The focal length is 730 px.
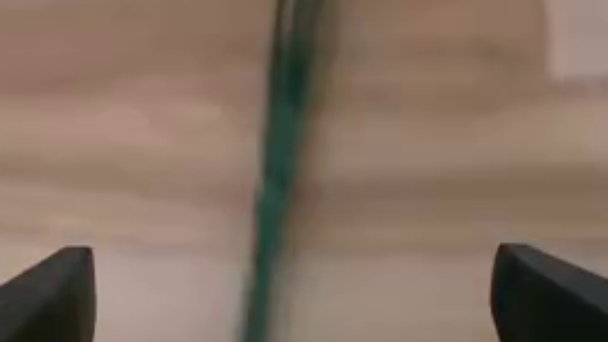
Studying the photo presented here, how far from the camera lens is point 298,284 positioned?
0.519 ft

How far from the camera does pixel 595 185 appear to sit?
0.145 m

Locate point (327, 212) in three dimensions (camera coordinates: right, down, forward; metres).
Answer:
(0.005, 0.009, 0.156)

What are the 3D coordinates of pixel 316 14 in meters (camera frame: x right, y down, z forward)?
(0.002, -0.033, 0.155)

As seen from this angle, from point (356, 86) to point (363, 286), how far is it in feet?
0.137

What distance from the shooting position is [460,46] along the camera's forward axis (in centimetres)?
14.9

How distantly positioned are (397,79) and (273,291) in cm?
5.2

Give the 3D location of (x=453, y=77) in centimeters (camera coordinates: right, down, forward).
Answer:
(2.9, -1.9, 14.9)

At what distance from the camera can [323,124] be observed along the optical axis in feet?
0.510

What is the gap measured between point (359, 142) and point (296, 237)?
0.024m

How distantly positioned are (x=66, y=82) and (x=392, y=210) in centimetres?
8.1

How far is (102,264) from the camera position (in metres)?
0.168

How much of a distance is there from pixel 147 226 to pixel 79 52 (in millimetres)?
44

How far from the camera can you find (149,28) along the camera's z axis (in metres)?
0.164

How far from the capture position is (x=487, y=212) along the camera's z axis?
0.149 m

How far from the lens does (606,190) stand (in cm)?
14.5

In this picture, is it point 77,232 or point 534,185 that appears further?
point 77,232

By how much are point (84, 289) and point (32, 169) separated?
8.2 cm

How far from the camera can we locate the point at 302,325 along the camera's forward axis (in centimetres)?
15.8
